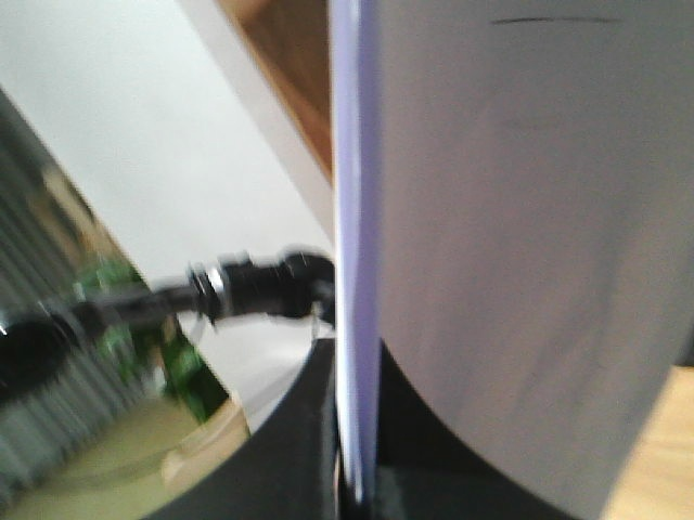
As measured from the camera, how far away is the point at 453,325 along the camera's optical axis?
0.165 meters

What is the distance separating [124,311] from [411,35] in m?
0.497

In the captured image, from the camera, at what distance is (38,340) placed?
0.507m

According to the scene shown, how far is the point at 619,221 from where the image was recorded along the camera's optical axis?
0.179m

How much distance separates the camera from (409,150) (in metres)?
0.157

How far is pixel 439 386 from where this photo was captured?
0.159 meters

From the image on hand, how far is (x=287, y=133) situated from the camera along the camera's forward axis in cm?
99.4

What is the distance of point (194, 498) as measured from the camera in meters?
0.061

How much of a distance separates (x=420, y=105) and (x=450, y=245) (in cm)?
4.4

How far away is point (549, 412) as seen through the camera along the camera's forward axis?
182mm

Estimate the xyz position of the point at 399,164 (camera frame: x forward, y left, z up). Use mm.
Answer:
(152, -14, 22)

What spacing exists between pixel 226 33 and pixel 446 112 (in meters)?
0.877

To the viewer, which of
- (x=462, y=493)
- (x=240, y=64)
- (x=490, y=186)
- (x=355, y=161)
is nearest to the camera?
(x=462, y=493)

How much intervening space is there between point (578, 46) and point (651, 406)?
33.8 centimetres

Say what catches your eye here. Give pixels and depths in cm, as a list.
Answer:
- paper (521, 217): 17.3 cm

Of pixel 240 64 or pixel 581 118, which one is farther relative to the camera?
pixel 240 64

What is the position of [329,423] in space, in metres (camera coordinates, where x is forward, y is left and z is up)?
(0.082, 0.003, -0.028)

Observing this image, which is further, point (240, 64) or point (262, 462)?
point (240, 64)
